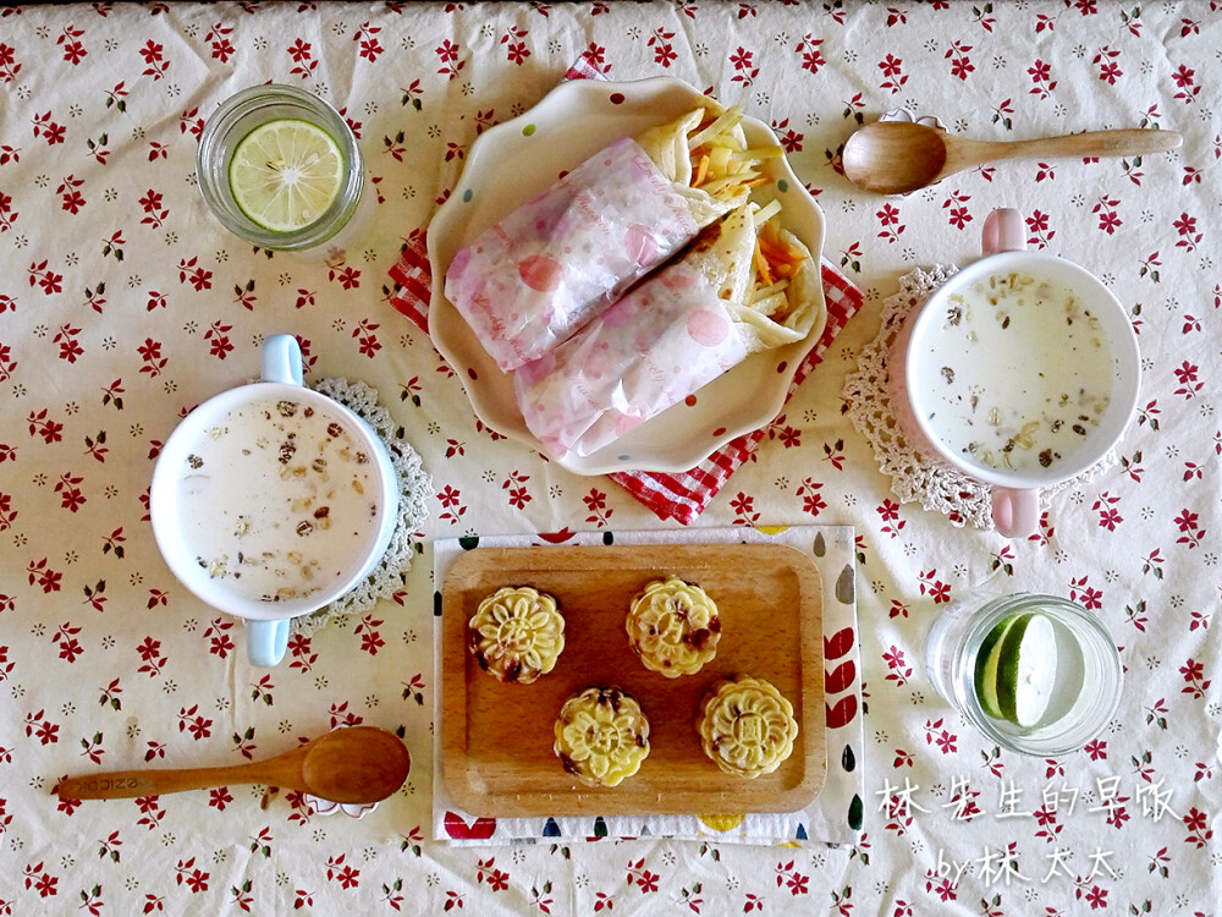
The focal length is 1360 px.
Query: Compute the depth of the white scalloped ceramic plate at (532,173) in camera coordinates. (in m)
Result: about 0.710 m
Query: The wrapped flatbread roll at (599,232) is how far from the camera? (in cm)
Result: about 67.1 cm
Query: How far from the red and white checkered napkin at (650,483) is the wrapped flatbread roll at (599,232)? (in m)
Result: about 0.134 m
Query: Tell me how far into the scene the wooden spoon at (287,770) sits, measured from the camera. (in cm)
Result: about 70.0 cm
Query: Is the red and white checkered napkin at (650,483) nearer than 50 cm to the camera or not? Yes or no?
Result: no
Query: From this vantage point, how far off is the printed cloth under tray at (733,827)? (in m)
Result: about 0.717 m
